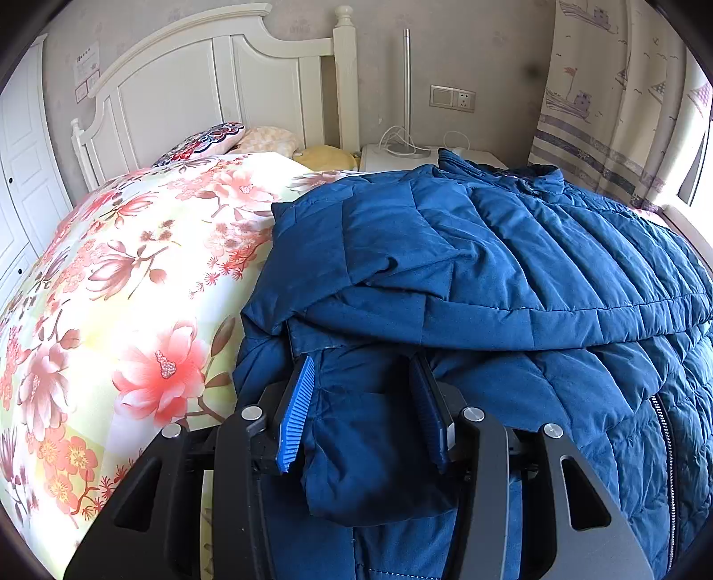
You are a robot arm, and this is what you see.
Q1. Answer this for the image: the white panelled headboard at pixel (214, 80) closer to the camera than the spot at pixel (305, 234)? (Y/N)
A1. N

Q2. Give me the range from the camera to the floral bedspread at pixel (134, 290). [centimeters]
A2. 15.4 cm

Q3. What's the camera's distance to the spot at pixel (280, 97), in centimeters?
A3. 74.8 cm

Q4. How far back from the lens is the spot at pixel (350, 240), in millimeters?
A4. 137 mm

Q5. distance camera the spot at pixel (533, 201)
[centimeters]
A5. 19.0 cm

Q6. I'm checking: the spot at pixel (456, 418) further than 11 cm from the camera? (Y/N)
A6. N

